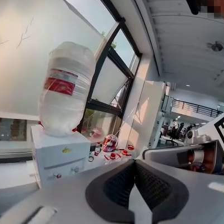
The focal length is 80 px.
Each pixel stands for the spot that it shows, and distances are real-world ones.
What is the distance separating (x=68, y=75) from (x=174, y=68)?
2.801m

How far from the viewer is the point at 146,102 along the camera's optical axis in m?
1.480

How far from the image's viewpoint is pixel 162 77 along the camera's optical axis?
2.458 metres

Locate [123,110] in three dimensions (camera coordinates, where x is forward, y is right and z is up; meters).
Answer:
(1.698, 0.221, 0.036)

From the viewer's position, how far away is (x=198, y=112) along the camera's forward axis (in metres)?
4.263

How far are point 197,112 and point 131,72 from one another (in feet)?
21.585

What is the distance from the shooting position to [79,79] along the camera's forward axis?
402 millimetres

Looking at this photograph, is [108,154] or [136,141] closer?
[108,154]

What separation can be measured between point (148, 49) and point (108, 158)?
2.189m

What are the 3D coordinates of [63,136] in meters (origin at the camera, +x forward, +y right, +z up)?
(0.426, -0.259, -0.124)

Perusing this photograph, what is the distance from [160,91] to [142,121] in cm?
65.0

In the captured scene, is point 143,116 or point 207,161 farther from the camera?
point 143,116

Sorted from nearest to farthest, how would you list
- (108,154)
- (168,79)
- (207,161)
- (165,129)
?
(207,161)
(108,154)
(168,79)
(165,129)

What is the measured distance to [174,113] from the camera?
531.3 cm

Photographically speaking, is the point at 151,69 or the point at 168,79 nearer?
the point at 151,69

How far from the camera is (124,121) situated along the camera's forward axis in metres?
1.682

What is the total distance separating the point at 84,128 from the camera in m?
1.541

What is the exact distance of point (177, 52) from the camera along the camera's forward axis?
140.2 cm

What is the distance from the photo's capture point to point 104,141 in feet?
4.482

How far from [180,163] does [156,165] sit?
62mm

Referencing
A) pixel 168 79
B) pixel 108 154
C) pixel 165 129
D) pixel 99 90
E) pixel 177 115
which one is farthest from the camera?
pixel 177 115

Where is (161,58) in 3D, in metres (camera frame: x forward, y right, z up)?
(1.854, 1.248, 1.518)

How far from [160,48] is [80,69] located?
218.2 cm
